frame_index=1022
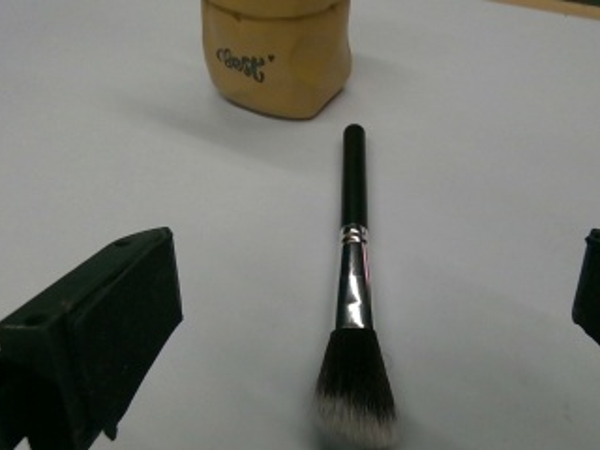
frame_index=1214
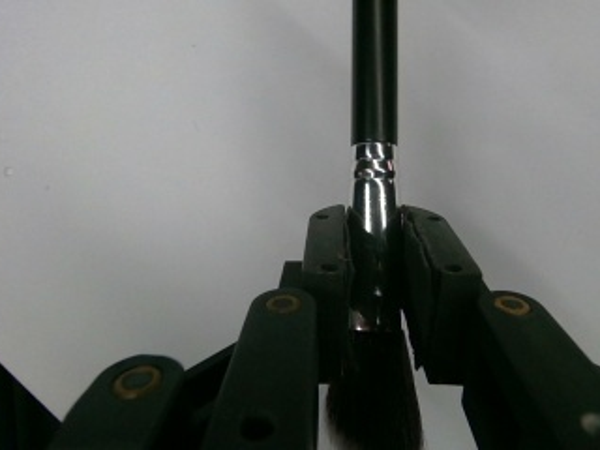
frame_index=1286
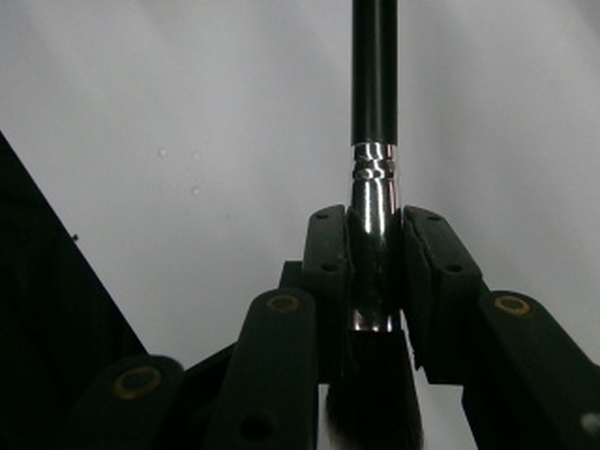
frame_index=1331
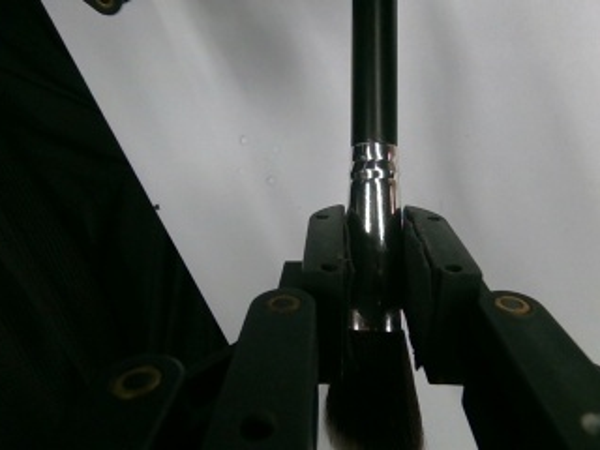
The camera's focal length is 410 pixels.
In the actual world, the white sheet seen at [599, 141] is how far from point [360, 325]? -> 15.3 cm.
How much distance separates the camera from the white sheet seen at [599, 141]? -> 16.7 cm.
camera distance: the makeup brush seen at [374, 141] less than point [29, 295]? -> Yes.
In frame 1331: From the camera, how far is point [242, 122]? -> 19.2 cm.
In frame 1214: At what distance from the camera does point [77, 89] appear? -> 17.2 cm.
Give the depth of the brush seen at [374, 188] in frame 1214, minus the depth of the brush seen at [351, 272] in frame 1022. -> -6.6 cm.
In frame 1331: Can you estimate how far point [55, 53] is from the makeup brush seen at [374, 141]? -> 27.7 cm.
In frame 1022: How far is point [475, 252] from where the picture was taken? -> 16.4 cm.
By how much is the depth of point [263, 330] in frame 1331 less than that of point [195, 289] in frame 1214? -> 9.9 cm.
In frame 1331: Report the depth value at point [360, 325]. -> 8.8 cm.
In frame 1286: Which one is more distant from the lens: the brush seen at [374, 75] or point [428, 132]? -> Point [428, 132].
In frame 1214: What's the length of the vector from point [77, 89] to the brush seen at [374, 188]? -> 14.4 cm.
